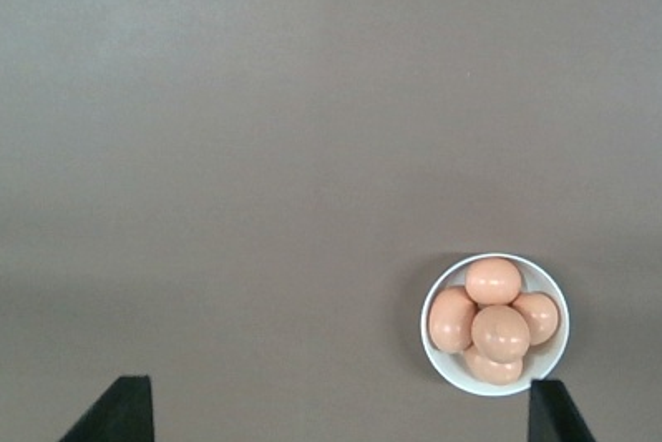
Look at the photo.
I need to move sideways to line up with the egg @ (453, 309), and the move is 6.6 cm to the right.
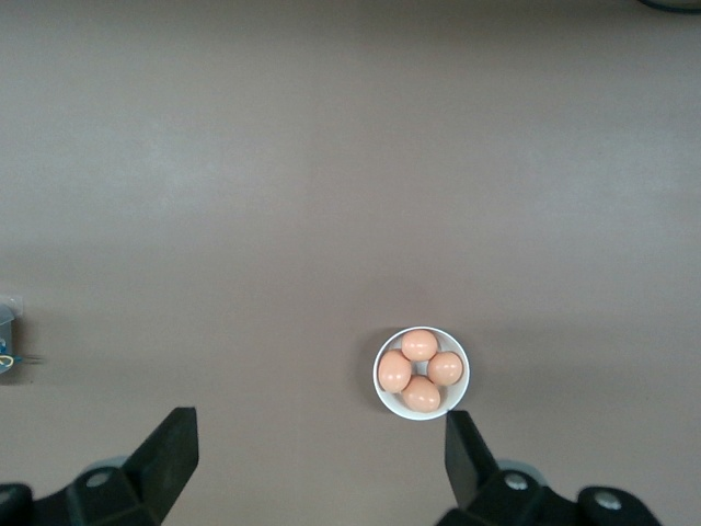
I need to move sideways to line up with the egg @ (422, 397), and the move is 9.9 cm to the right.
